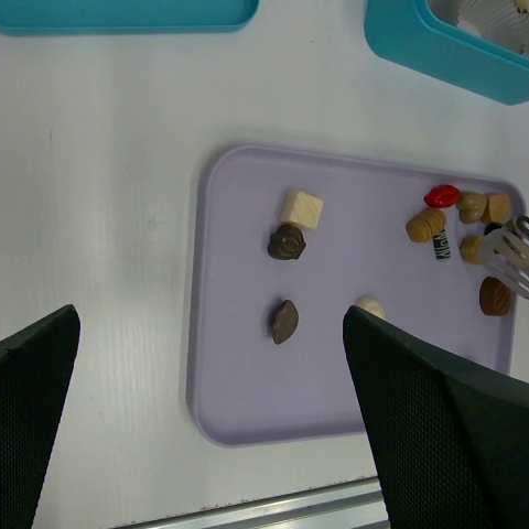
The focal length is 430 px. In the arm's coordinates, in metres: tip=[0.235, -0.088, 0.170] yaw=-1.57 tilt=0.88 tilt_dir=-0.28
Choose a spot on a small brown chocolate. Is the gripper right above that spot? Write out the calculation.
Small brown chocolate: at (283, 319)
Where the gripper would land: (142, 284)
Gap right in the image ≈ 0.101 m
Gap up in the image ≈ -0.027 m
Image right, in the arm's axes = (cos(yaw), sin(yaw)) = (cos(-1.57), sin(-1.57)) = (0.001, -1.000)
Image up, in the arm's axes = (-sin(yaw), cos(yaw)) = (1.000, 0.001)
Move = gap right × image right + gap up × image up = 0.101 × (0.001, -1.000) + (-0.027) × (1.000, 0.001) = (-0.027, -0.101) m
Target = tip + move = (0.235, -0.088) + (-0.027, -0.101) = (0.208, -0.189) m
Distance to move = √((-0.027)² + (-0.101)²) = 0.105 m
Lined up (within 0.02 m)? 0.105 ≥ 0.02, so no
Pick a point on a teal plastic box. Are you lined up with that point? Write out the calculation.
Teal plastic box: at (407, 35)
Where the gripper would land: (142, 284)
Gap right in the image ≈ 0.186 m
Gap up in the image ≈ 0.178 m
Image right, in the arm's axes = (cos(yaw), sin(yaw)) = (cos(-1.57), sin(-1.57)) = (0.001, -1.000)
Image up, in the arm's axes = (-sin(yaw), cos(yaw)) = (1.000, 0.001)
Move = gap right × image right + gap up × image up = 0.186 × (0.001, -1.000) + 0.178 × (1.000, 0.001) = (0.178, -0.186) m
Target = tip + move = (0.235, -0.088) + (0.178, -0.186) = (0.413, -0.274) m
Distance to move = √(0.178² + (-0.186)²) = 0.257 m
Lined up (within 0.02 m)? 0.257 ≥ 0.02, so no
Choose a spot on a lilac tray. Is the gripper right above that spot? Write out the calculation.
Lilac tray: at (257, 391)
Where the gripper would land: (142, 284)
Gap right in the image ≈ 0.087 m
Gap up in the image ≈ -0.085 m
Image right, in the arm's axes = (cos(yaw), sin(yaw)) = (cos(-1.57), sin(-1.57)) = (0.001, -1.000)
Image up, in the arm's axes = (-sin(yaw), cos(yaw)) = (1.000, 0.001)
Move = gap right × image right + gap up × image up = 0.087 × (0.001, -1.000) + (-0.085) × (1.000, 0.001) = (-0.085, -0.087) m
Target = tip + move = (0.235, -0.088) + (-0.085, -0.087) = (0.150, -0.175) m
Distance to move = √((-0.085)² + (-0.087)²) = 0.122 m
Lined up (within 0.02 m)? 0.122 ≥ 0.02, so no
